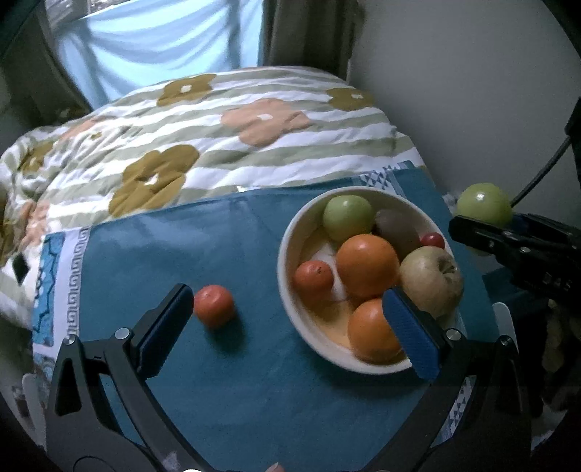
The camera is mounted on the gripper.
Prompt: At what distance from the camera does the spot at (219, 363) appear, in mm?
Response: about 168 mm

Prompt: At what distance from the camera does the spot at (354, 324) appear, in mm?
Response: about 158 mm

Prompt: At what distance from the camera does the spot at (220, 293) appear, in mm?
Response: about 180 mm

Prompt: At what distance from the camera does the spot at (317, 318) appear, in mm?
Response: about 194 mm

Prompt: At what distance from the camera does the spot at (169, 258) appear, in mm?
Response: about 221 mm

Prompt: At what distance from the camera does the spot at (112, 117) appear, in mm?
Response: about 686 mm

